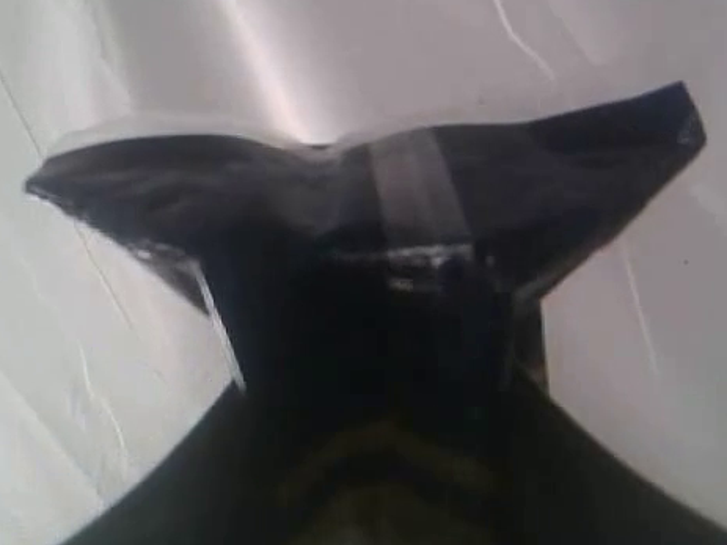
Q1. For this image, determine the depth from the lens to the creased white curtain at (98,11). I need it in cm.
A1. 49.3 cm

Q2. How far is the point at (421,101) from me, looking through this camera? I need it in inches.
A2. 17.5 in

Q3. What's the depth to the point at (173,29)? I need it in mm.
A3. 484 mm

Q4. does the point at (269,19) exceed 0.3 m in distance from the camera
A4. yes

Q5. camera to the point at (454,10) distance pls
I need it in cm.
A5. 42.2 cm

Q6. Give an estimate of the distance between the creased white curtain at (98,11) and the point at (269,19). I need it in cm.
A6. 12.1 cm

